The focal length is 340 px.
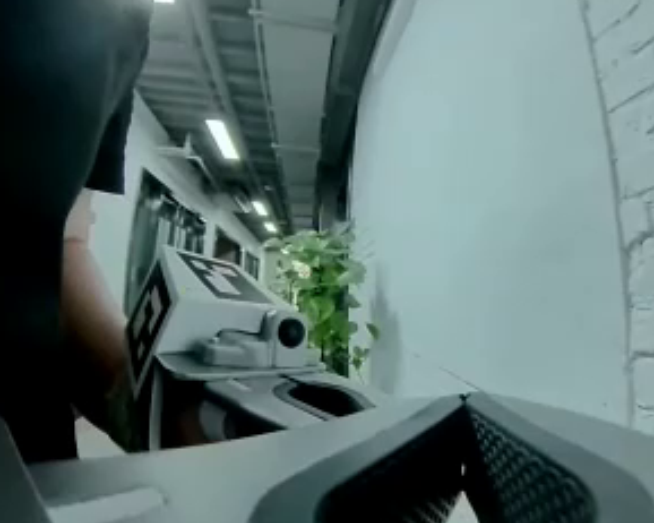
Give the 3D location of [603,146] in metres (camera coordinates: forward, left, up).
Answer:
(0.303, -0.320, 0.143)

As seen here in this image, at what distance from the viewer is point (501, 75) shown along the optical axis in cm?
55.9

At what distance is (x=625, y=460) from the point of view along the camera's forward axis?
0.05m

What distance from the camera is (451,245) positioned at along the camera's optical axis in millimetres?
797

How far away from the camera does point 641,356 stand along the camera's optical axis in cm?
25.3

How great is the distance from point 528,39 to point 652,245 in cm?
45.0

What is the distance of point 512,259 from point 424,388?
612 millimetres

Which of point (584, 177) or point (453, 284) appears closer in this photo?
point (584, 177)

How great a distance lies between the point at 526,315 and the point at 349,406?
1.340 feet

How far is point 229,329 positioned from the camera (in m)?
0.23

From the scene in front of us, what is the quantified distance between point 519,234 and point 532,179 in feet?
0.32

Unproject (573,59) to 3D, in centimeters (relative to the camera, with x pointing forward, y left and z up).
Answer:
(34.6, -32.3, 29.4)

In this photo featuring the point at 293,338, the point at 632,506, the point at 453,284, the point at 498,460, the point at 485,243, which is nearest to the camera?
the point at 632,506

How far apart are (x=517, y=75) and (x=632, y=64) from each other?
11.18 inches

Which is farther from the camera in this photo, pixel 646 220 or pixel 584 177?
pixel 584 177

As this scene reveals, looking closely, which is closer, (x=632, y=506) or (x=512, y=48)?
(x=632, y=506)

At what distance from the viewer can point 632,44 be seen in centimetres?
23.5

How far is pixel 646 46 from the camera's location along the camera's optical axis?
0.22 meters

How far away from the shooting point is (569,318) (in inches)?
14.85

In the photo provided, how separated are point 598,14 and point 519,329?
19.98 inches

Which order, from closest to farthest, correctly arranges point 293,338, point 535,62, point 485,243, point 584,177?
point 293,338, point 584,177, point 535,62, point 485,243

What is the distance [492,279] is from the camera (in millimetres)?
598

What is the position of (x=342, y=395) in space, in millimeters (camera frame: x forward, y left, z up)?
(210, -6, -81)
